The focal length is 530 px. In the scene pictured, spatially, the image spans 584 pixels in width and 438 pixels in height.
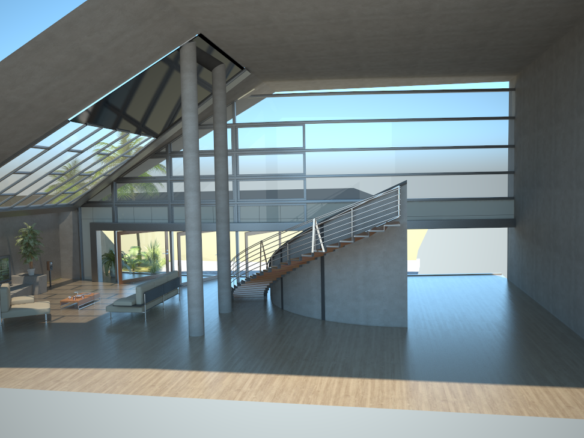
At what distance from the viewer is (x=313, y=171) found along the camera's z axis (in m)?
18.5

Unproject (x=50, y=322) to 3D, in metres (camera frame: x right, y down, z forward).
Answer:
(-6.50, 2.79, 14.37)

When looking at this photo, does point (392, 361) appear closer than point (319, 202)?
Yes

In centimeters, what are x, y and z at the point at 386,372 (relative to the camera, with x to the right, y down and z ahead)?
(179, 291, 1007)

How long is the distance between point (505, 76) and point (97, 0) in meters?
14.0

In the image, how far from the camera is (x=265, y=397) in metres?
9.01

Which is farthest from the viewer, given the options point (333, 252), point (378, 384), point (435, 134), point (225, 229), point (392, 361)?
point (435, 134)

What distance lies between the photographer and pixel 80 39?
9.90m

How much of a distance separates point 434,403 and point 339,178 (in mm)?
10772

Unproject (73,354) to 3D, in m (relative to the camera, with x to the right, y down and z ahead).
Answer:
(-4.75, 2.93, 11.57)

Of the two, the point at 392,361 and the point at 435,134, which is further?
the point at 435,134

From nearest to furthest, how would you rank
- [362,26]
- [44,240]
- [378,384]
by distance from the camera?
[378,384], [362,26], [44,240]

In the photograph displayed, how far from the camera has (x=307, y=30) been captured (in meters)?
12.3

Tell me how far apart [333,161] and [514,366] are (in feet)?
32.5

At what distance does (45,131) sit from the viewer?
42.4ft

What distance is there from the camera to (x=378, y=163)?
1838 centimetres

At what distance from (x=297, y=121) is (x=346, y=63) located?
326 cm

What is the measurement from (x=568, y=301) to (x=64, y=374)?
11471 mm

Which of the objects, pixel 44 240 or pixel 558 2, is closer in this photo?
pixel 558 2

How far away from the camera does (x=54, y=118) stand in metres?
12.5

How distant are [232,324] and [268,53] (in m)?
7.27

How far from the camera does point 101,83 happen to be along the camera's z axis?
39.6 ft

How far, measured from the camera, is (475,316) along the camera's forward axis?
14.1 meters
